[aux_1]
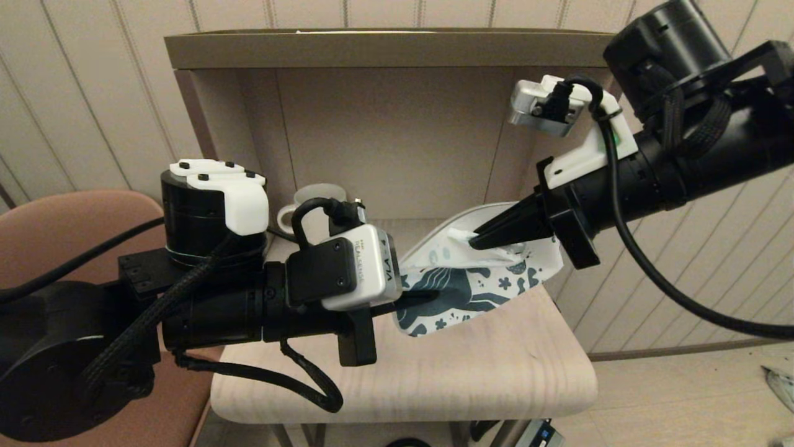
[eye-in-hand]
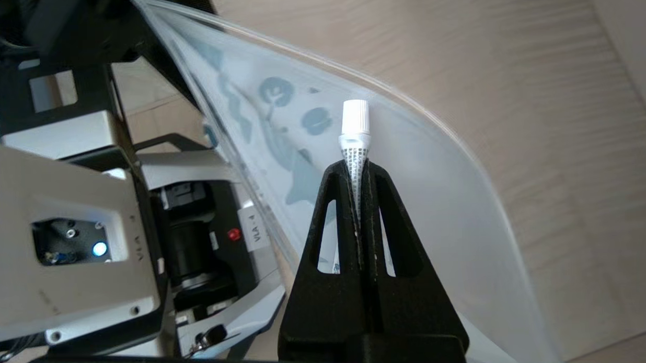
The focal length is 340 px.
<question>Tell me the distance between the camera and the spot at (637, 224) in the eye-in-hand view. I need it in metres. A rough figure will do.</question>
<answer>~0.27 m.</answer>
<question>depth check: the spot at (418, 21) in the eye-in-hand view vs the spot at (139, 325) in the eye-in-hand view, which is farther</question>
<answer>The spot at (139, 325) in the eye-in-hand view.</answer>
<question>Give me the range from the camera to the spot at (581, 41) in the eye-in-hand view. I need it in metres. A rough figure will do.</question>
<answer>~0.32 m.</answer>
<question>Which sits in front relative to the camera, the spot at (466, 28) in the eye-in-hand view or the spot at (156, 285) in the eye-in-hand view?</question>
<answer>The spot at (466, 28) in the eye-in-hand view.</answer>
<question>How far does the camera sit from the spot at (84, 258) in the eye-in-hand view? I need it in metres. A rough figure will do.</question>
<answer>~0.47 m.</answer>
